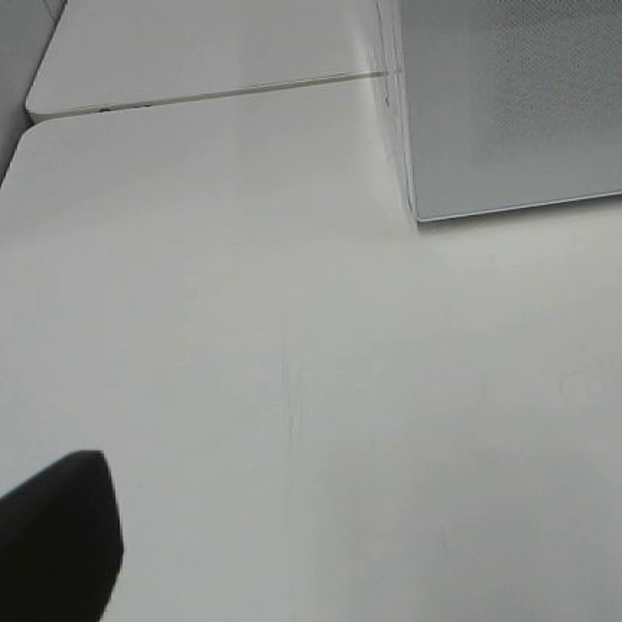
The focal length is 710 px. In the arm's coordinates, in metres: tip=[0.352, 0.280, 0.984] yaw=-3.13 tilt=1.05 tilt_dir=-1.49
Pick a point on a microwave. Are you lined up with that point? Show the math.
Microwave: at (523, 101)
Spot straight below the gripper: below the picture
Offset right in the picture ~ 0.064 m
Offset up in the picture ~ 0.348 m
Picture right, in the arm's axes = (cos(yaw), sin(yaw)) = (cos(-3.13), sin(-3.13)) = (-1.000, -0.012)
Picture up, in the arm's axes = (-sin(yaw), cos(yaw)) = (0.012, -1.000)
Move = offset right * picture right + offset up * picture up = 0.064 * (-1.000, -0.012) + 0.348 * (0.012, -1.000) = (-0.060, -0.349) m
Target = tip + move = (0.352, 0.280) + (-0.060, -0.349) = (0.292, -0.069) m
Distance to move = sqrt((-0.060)**2 + (-0.349)**2) = 0.354 m
Lined up (within 0.02 m)? 0.354 >= 0.02, so no
